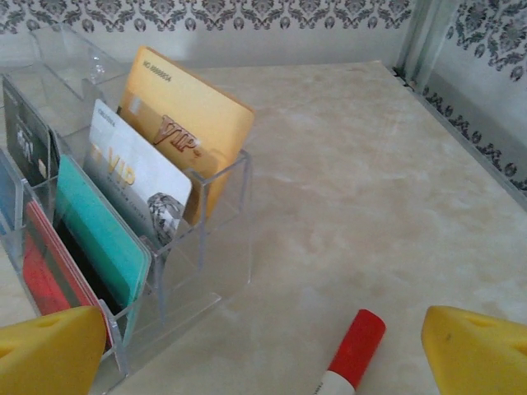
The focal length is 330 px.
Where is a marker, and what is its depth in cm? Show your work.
Position in the image: (354, 350)
Endpoints: (337, 350), (367, 365)
Apparent span = √((367 − 337)² + (365 − 350)²) = 34 px
Real span ≈ 1.6 cm
Depth = focal length × real span ÷ apparent span = 330 × 1.6 ÷ 34 = 15.5 cm
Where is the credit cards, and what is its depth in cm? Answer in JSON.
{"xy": [190, 115], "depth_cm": 14.2}
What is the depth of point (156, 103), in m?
0.156
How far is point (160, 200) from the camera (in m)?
0.136
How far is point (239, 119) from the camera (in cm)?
12.6
